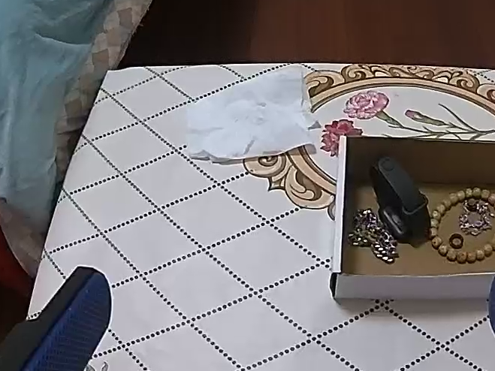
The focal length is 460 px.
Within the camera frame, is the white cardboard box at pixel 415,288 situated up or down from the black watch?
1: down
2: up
1
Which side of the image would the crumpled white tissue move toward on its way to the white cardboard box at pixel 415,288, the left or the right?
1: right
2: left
1
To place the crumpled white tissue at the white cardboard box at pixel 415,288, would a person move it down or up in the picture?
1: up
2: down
2
